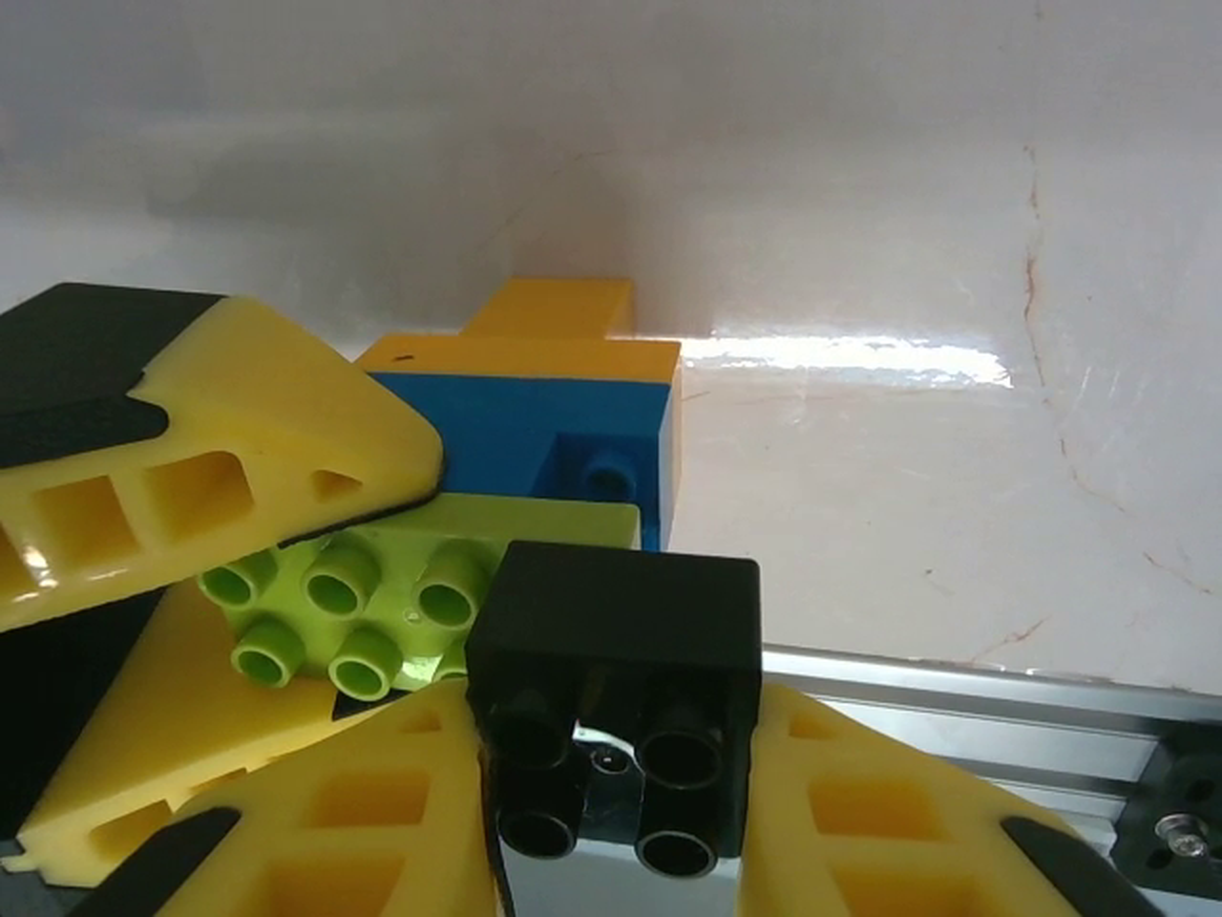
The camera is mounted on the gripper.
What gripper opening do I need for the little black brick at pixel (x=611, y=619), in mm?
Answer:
31 mm.
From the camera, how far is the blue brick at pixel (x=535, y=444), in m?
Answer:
0.117 m.
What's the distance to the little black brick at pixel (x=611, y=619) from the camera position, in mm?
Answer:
79 mm.
